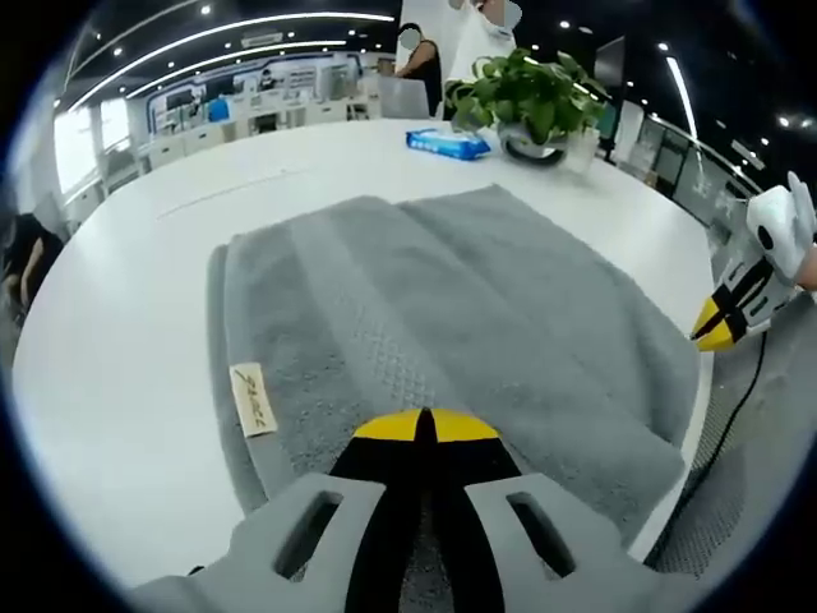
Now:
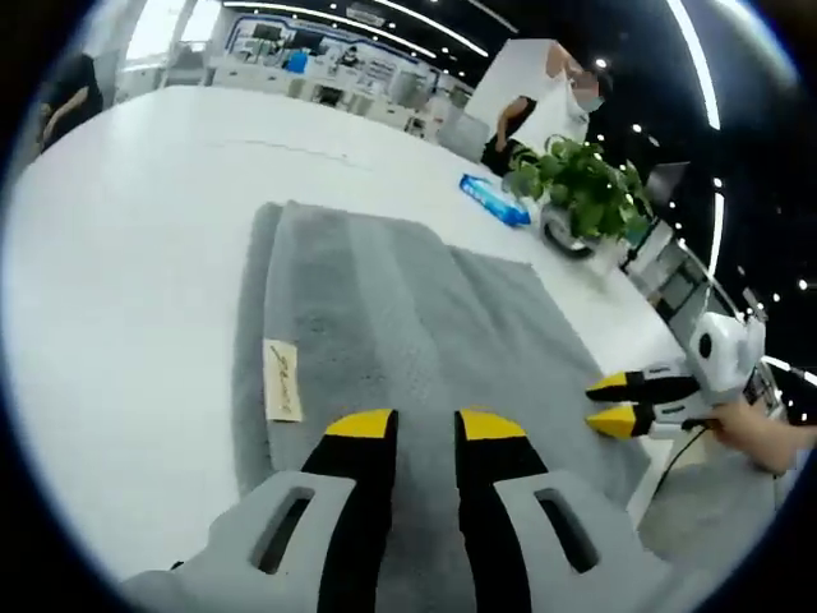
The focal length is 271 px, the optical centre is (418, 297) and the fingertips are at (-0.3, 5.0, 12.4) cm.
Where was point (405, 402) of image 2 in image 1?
[374, 381]
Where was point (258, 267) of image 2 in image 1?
[215, 307]
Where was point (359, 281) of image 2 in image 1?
[308, 280]
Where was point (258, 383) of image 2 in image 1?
[233, 408]
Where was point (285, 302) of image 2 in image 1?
[241, 326]
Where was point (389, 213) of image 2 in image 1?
[333, 201]
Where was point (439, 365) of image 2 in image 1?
[407, 326]
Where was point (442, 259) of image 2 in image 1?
[393, 220]
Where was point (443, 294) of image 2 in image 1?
[401, 254]
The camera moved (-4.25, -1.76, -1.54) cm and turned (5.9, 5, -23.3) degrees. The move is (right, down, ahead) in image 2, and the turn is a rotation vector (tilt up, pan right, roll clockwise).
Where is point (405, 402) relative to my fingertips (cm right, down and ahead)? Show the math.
Match in image 1: (374, 381)
Lens distortion: small
Corrected for the turn = (374, 381) rotated by (-5.9, -5, 23.3) degrees = (310, 383)
Shift in x = 310 - 405 = -95 px
Pixels from centre = 310 - 418 = -108 px
Depth = (focal length * move right - pixels from centre * move ahead) / shift = (271 * (-4.25) - (-108) * (-1.54)) / (-95) = (-1151.75 - 166.32) / (-95) = -1318.07 / (-95) = 13.9 cm
Right of the camera ≈ -0.7 cm
Down from the camera ≈ 5.7 cm
From the fingertips = (right, down, depth) - fingertips = (-0.7, 5.7, 13.9) - (-0.3, 5.0, 12.4) = (-0.4, 0.7, 1.5) cm
Would the fingertips close on that exact spot? maybe
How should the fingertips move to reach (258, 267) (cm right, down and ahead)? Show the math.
Match in image 1: (215, 307)
Lens distortion: too large to triangulate
Depth ≈ 15.3 cm
Right of the camera ≈ -10.4 cm
Down from the camera ≈ -2.0 cm
From the fingertips = (right, down, depth) - fingertips = (-10.4, -2.0, 15.3) - (-0.3, 5.0, 12.4) = (-10.1, -7.0, 2.9) cm
Would the fingertips close on that exact spot? no
